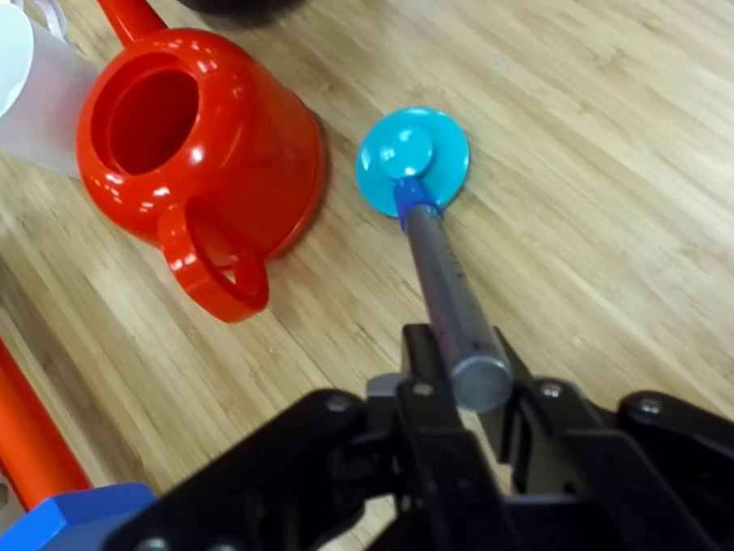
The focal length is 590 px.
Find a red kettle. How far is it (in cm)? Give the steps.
Pixel: (200, 152)
Edges: (120, 225), (259, 64)
Apparent size = √((259 - 120)² + (225 - 64)²) = 213 px
Actual size ≈ 9.6 cm
Distance from the camera = focal length × actual size / apparent size = 590 × 9.6 / 213 = 26.6 cm
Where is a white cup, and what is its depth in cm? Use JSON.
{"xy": [17, 118], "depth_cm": 29.8}
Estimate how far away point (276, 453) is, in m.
0.104
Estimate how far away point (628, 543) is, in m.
0.077
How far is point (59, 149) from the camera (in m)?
0.331
